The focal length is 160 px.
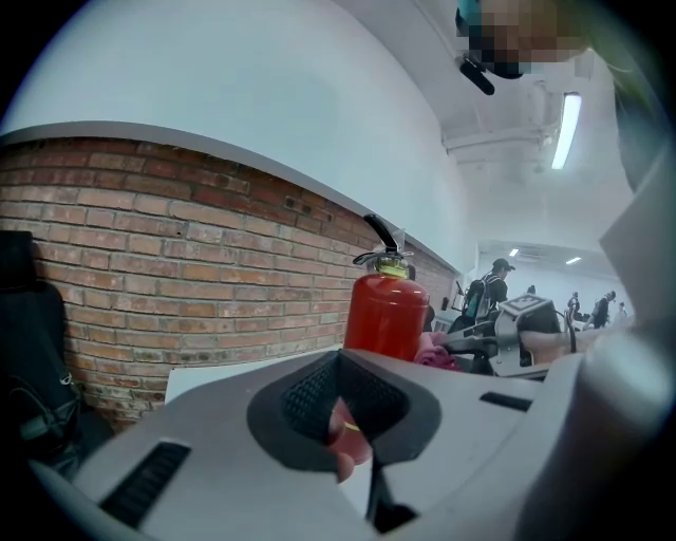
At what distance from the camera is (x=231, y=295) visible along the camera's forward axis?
0.480m

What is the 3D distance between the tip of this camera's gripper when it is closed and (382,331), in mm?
128

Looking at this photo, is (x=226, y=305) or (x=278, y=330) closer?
(x=226, y=305)

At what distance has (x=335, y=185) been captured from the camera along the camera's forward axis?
524 mm

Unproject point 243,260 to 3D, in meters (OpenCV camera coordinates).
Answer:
(-0.314, -0.037, 0.495)

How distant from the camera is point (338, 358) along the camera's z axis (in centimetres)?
10.1

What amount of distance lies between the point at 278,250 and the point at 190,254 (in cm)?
29.6

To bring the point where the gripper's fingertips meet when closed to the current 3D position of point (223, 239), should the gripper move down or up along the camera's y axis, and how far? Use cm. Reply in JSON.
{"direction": "up", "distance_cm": 15.6}

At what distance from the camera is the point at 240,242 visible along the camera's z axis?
481mm

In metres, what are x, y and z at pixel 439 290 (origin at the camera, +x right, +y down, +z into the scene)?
(1.485, 0.269, 2.045)

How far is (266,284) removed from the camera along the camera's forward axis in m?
0.558

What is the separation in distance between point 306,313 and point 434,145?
1884mm

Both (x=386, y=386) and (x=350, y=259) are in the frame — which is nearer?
(x=386, y=386)

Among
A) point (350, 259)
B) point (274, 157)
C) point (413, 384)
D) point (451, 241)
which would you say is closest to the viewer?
point (413, 384)

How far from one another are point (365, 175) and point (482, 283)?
179.9 centimetres

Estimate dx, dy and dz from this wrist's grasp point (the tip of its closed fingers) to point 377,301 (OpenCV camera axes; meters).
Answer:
(0.051, -0.010, 0.113)

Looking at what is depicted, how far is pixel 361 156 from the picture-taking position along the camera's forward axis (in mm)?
587

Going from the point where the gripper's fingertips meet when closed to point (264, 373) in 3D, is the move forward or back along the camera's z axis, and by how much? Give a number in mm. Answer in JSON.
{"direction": "back", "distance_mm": 35}

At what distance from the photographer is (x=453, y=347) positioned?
200mm

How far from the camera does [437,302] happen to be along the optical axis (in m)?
2.065

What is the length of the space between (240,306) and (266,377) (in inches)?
20.79

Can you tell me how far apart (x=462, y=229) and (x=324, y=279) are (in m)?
2.561

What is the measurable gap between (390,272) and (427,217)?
1.113 meters

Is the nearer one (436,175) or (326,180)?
(326,180)

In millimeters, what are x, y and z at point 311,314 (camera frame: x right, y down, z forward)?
(-113, 194, 698)

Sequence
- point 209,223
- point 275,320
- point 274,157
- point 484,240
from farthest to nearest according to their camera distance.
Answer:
point 484,240 > point 275,320 > point 209,223 > point 274,157

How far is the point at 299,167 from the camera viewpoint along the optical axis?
43.0 cm
